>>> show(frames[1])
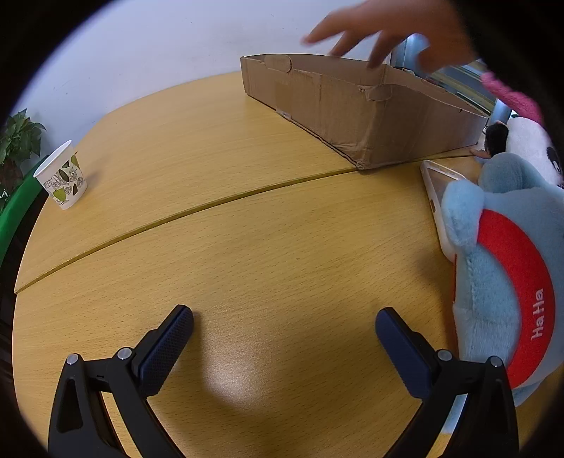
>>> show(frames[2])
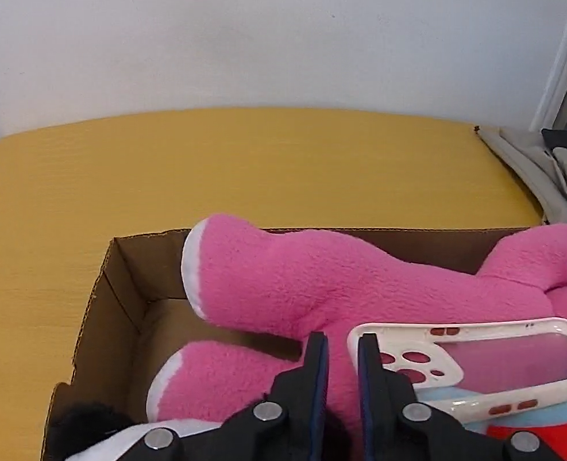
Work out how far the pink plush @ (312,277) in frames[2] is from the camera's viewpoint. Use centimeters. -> approx. 19.9 centimetres
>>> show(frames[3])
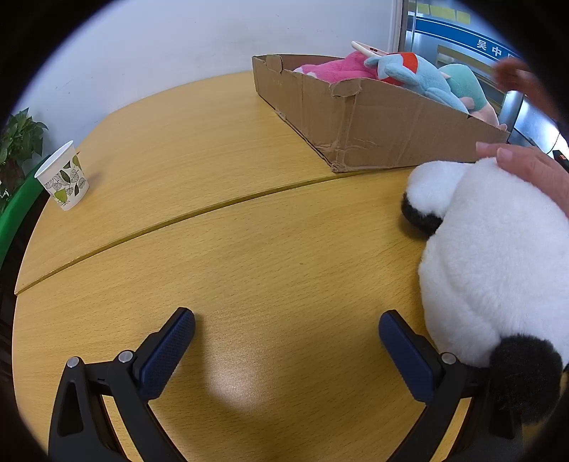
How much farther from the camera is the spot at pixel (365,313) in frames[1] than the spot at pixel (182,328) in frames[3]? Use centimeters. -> 2.3 centimetres
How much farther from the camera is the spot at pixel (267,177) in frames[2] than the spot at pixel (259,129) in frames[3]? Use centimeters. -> 24.2 centimetres
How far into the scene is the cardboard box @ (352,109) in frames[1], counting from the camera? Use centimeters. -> approx. 15.4 centimetres
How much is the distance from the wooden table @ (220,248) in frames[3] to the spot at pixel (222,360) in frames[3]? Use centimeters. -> approx. 7.3 centimetres
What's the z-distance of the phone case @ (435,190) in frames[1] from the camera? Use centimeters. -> approx. 17.0 centimetres
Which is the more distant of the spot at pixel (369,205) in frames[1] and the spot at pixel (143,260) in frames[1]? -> the spot at pixel (369,205) in frames[1]
